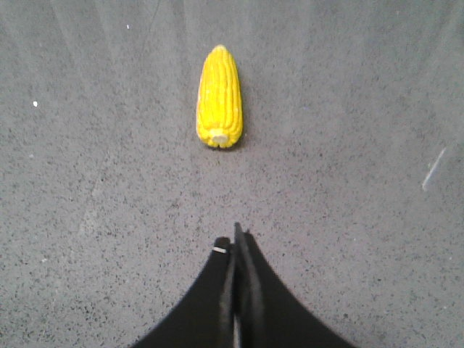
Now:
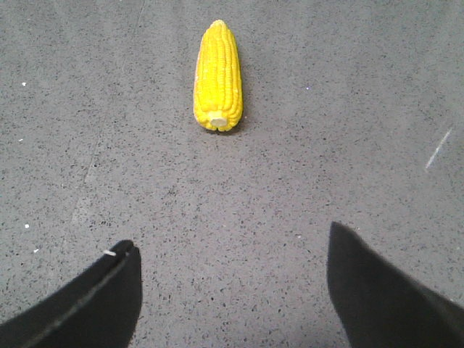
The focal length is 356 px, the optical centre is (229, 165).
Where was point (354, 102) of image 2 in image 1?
[348, 121]
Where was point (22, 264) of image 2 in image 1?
[30, 273]
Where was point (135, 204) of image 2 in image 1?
[140, 216]
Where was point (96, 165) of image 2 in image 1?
[102, 179]
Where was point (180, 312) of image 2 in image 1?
hidden
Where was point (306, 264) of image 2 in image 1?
[304, 274]
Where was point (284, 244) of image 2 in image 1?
[283, 254]
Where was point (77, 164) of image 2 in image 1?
[84, 179]
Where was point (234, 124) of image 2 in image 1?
[235, 141]
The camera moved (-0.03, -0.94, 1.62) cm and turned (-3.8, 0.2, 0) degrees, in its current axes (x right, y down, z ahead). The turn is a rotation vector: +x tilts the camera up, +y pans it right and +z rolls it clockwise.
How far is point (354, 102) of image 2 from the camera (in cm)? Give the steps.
Same point in image 1: (348, 121)
Lens distortion: small
Without the rotation = (348, 121) rotated by (3.8, -0.2, 0) degrees = (348, 97)
Parallax in x = 348 - 354 = -6 px, too small to triangulate
Depth ≈ 41.2 cm
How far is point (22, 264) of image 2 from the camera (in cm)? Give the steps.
Same point in image 1: (30, 273)
Lens distortion: small
Without the rotation = (30, 273) rotated by (3.8, -0.2, 0) degrees = (32, 248)
Parallax in y = 248 - 264 = -16 px
Pixels from centre = 248 - 165 = 83 px
Depth = (focal length · move down - pixels from centre · move ahead) / parallax = (356 · (-0.94) - 83 · 1.62) / (-16) = (-334.64 - 134.46) / (-16) = -469.1 / (-16) = 29.3 cm
